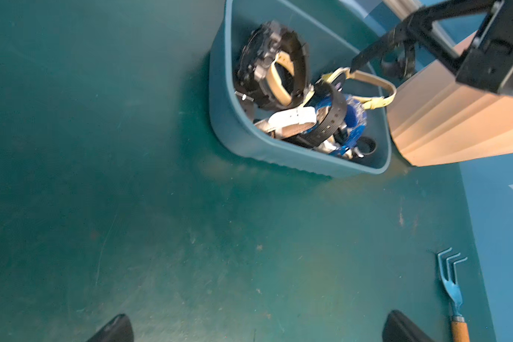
gripper centering move for the blue-grey storage box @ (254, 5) (cm; count right and up as positive): (-1, +11)
fingertip advance needed to reach the blue-grey storage box (cm): 23
